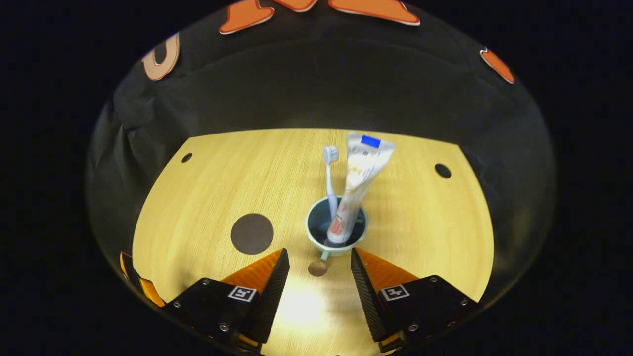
Q1. Is the gap between the camera and the dark round coaster at (252, 233) smaller than 0.1 m?
A1. nope

Q2. Out of the surface at (224, 179) and the surface at (374, 73), which one is the farther away?
A2. the surface at (224, 179)

Q3. the depth at the wooden table at (207, 188) in m?
A3. 0.325 m

